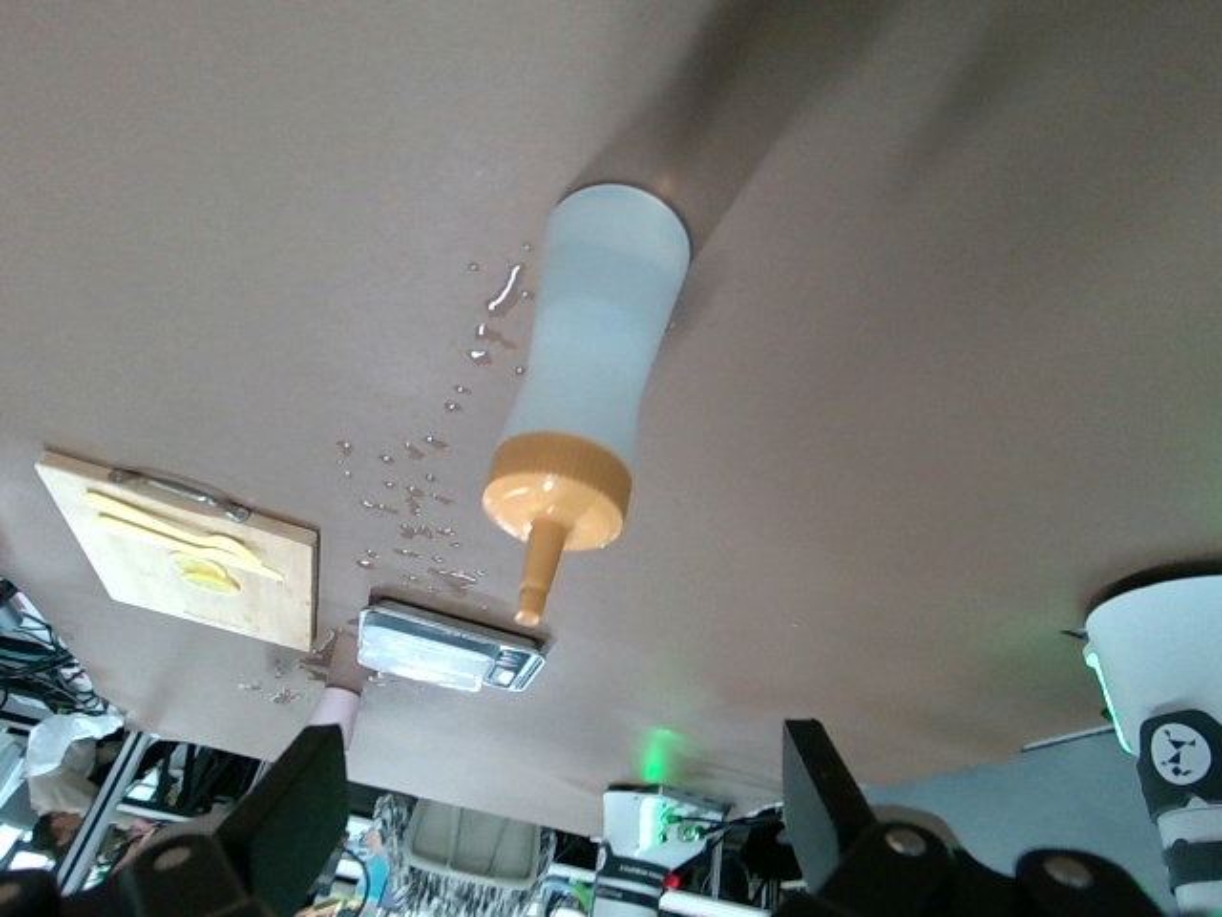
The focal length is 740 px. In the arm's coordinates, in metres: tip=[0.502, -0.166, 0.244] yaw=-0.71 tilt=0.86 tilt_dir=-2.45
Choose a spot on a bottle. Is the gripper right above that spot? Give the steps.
Bottle: pixel (617, 253)
Where the gripper would land: (697, 119)
Error right in the picture ≈ -0.026 m
Error up in the picture ≈ -0.038 m
Picture right, in the arm's axes = (cos(yaw), sin(yaw)) = (cos(-0.71), sin(-0.71)) = (0.758, -0.652)
Picture up, in the arm's axes = (-sin(yaw), cos(yaw)) = (0.652, 0.758)
Move = error right · picture right + error up · picture up = -0.026 · (0.758, -0.652) + (-0.038) · (0.652, 0.758) = (-0.044, -0.012) m
Goal = tip + move = (0.502, -0.166) + (-0.044, -0.012) = (0.458, -0.178) m
Distance to move = √((-0.044)² + (-0.012)²) = 0.046 m
Lined up (within 0.02 m)? 0.046 ≥ 0.02, so no
